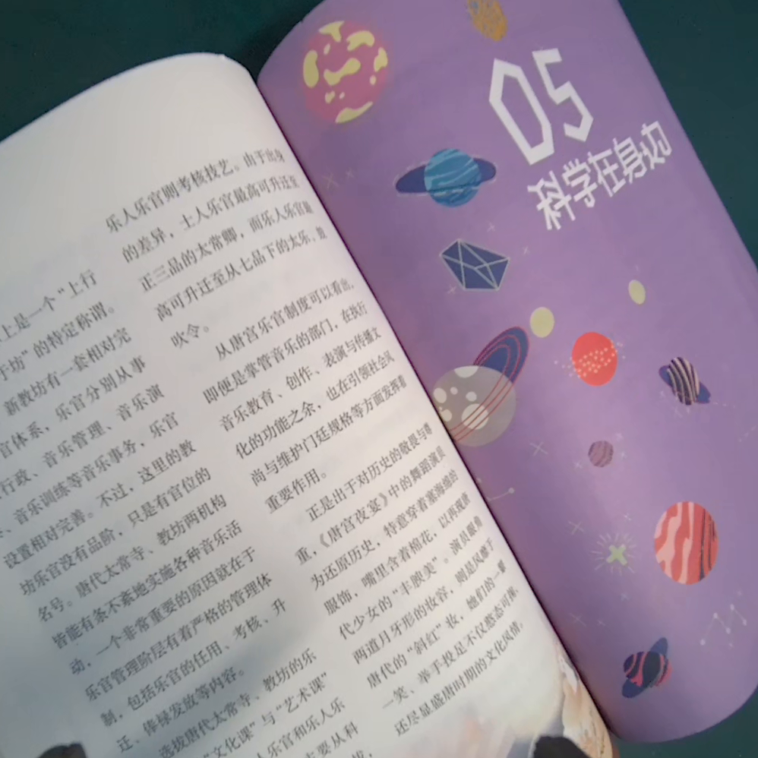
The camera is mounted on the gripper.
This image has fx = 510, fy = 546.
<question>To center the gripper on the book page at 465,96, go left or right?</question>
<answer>right</answer>
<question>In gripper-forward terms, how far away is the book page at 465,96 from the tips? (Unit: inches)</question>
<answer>4.7</answer>
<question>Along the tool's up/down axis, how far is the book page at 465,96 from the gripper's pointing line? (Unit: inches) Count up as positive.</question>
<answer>+4.1</answer>
